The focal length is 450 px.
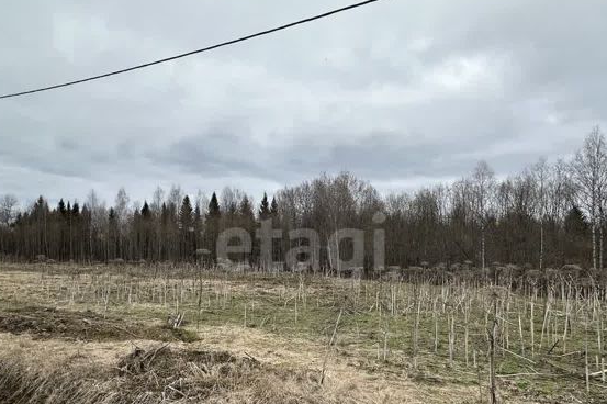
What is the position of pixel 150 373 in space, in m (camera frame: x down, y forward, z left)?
(1.71, 4.31, 1.50)

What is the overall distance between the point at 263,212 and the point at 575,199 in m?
35.2

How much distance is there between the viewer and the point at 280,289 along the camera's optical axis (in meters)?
18.0

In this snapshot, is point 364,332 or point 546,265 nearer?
point 364,332

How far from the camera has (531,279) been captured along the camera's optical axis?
438 inches

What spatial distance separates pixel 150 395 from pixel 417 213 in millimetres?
36100

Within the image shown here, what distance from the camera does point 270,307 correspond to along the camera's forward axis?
40.6ft

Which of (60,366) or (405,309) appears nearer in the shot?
(60,366)

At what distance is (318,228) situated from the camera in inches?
1557

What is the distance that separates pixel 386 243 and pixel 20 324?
2987 centimetres

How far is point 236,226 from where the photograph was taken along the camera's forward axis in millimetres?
46018

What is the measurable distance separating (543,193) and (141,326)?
31.4 meters

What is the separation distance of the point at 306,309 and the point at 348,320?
7.05ft

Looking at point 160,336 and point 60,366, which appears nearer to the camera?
point 60,366

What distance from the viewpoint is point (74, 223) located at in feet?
176

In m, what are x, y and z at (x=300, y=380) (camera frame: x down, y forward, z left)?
(1.84, 4.47, 0.03)

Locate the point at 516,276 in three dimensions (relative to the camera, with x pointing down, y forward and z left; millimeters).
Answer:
(2843, 16656, -7903)

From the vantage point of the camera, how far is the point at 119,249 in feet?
155

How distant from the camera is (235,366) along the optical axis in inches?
183

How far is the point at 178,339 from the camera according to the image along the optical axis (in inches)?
277

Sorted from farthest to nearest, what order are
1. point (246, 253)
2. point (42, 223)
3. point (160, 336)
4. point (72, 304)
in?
point (42, 223), point (246, 253), point (72, 304), point (160, 336)

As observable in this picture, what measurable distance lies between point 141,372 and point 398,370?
320 centimetres

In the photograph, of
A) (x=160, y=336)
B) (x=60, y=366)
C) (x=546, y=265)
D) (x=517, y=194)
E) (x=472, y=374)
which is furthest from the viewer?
(x=517, y=194)
